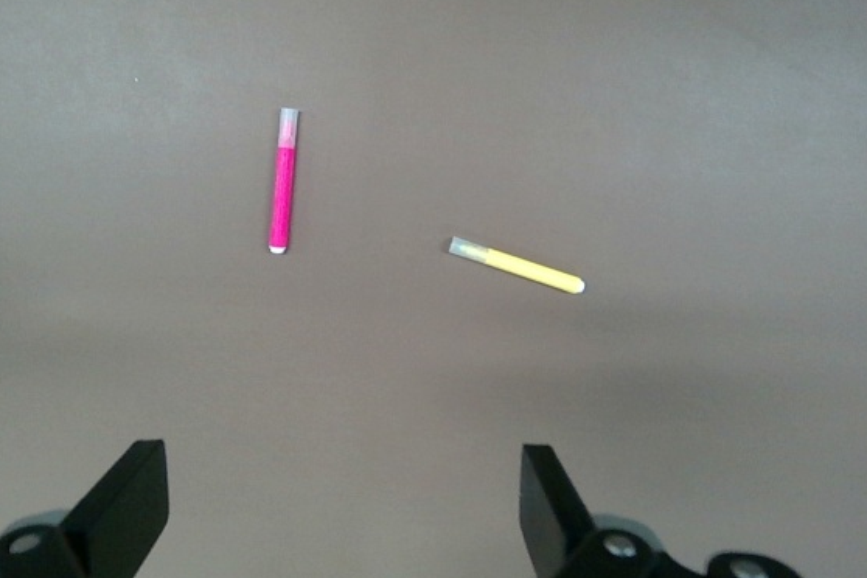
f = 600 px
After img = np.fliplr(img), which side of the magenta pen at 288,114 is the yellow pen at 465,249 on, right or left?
left
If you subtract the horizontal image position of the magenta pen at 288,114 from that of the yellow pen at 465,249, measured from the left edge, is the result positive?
yes
